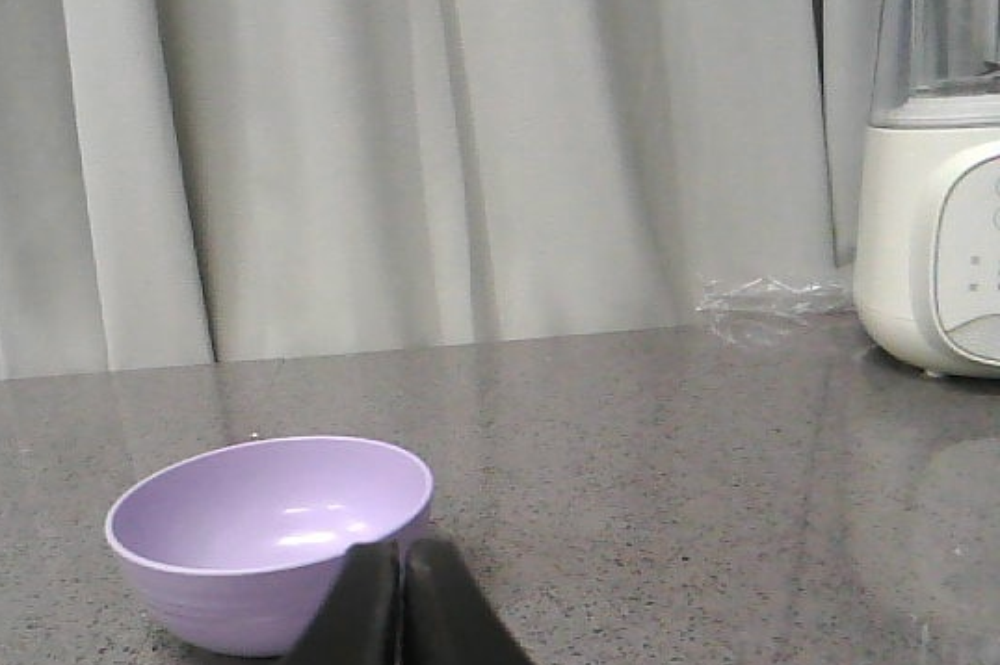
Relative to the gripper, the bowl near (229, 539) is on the left.
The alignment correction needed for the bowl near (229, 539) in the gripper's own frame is 7.6 cm left and 14.6 cm down.
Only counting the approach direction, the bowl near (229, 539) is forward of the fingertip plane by 26.6 cm.
